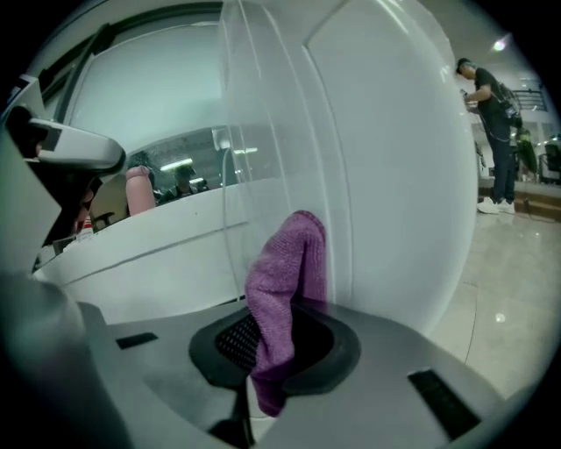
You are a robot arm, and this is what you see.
Checking pixel (211, 145) against pixel (187, 140), the farther from the camera turns out to be pixel (211, 145).
Checking pixel (185, 123) against pixel (200, 143), the farther from the camera turns out to be pixel (200, 143).
Looking through the camera, pixel (211, 144) is about sixty-five centimetres away.
